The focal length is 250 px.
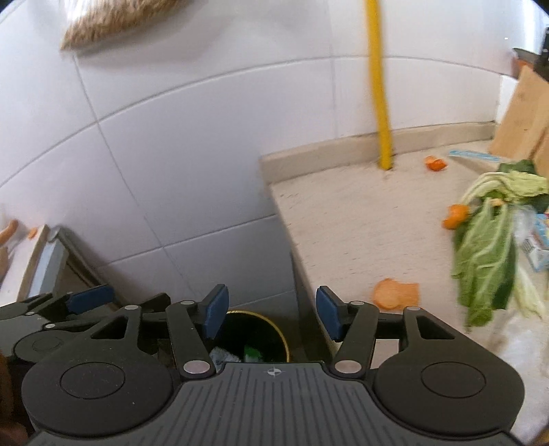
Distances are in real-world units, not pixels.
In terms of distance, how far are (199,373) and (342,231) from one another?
0.255 m

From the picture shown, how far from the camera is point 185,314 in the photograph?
82mm

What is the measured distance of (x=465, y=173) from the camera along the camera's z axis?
328 mm

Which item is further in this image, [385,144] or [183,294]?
[183,294]

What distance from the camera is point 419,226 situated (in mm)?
271

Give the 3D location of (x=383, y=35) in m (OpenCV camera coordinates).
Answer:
(0.156, -0.277, 0.255)

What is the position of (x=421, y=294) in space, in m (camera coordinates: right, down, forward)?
(0.144, 0.061, 0.214)

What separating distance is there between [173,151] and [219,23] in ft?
0.588

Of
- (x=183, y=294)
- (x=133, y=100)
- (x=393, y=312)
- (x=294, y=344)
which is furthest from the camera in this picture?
(x=294, y=344)

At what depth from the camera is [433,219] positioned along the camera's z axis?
27.5cm

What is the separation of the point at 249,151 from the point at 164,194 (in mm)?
140

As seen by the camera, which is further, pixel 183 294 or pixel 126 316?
pixel 183 294

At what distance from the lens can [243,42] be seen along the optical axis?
23.9 cm

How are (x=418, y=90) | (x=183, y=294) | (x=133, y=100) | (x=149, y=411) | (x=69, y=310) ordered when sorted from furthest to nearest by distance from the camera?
1. (x=183, y=294)
2. (x=418, y=90)
3. (x=133, y=100)
4. (x=69, y=310)
5. (x=149, y=411)

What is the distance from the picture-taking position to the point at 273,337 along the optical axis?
1.697 feet

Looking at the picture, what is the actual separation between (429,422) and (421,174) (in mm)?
388

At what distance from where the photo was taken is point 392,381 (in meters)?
0.047

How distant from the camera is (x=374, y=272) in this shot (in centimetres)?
24.2

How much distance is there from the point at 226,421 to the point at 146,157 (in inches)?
13.48

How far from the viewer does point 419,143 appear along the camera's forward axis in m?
0.383

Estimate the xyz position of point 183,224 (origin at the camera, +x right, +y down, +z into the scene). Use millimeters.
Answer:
(-146, -12, 397)

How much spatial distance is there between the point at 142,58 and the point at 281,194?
0.257 meters

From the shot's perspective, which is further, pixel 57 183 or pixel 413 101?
pixel 413 101
